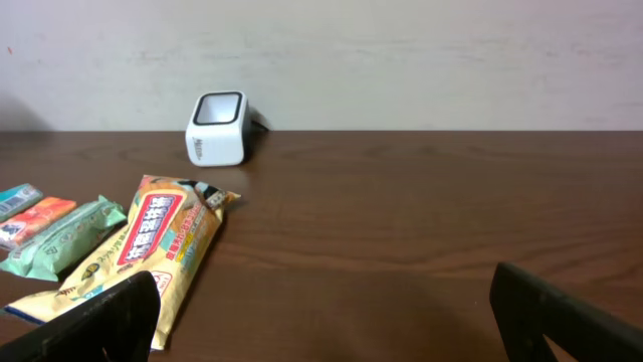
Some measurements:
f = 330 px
Question: Please report the left/right offset of the small green packet at column 54, row 249 from the gripper. Answer in cm.
Answer: 26.2 cm left

Question: Quick one: lateral offset from the jaws to the snack bag at column 159, row 244 (cm)?
Answer: 14.9 cm left

Question: Quick check: fingertips to the snack bag at column 159, row 244, along the approach axis, how far (cm)?
Answer: 17.7 cm

Question: Robot self-check: advance 8.4 cm in gripper direction; still short of the small green packet at column 54, row 249? Answer yes or no.
Answer: Yes

